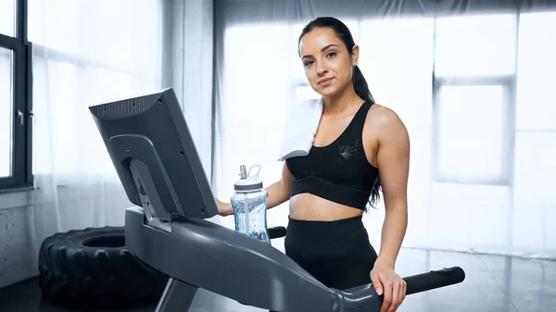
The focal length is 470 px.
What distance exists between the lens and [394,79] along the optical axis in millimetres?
4312

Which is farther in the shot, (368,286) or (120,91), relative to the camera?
(120,91)

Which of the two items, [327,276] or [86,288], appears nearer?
[327,276]

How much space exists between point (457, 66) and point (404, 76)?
468 millimetres

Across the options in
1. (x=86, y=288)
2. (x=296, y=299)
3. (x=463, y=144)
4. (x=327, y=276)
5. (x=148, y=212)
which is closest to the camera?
(x=296, y=299)

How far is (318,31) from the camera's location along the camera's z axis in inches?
41.1

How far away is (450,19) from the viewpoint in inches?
167

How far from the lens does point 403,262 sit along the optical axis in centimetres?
377

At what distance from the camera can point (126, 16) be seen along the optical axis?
3662mm

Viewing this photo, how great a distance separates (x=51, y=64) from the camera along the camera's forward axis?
2963 mm

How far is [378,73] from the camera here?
14.3 feet

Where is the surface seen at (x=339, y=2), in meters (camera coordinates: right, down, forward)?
(0.59, -1.46, 4.50)

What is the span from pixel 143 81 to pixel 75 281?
198 cm

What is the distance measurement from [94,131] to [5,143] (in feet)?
1.89

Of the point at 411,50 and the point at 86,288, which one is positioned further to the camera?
the point at 411,50

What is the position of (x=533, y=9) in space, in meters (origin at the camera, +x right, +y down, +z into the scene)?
(2.20, -1.26, 4.09)

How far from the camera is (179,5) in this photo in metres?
4.64

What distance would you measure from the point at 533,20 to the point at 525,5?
0.15 m

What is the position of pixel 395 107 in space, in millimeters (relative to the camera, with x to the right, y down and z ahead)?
(1069, -440, 4316)

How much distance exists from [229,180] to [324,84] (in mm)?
3787

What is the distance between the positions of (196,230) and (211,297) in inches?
88.6

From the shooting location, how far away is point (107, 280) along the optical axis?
244cm

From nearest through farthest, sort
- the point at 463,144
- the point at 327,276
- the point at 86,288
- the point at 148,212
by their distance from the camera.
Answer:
1. the point at 148,212
2. the point at 327,276
3. the point at 86,288
4. the point at 463,144
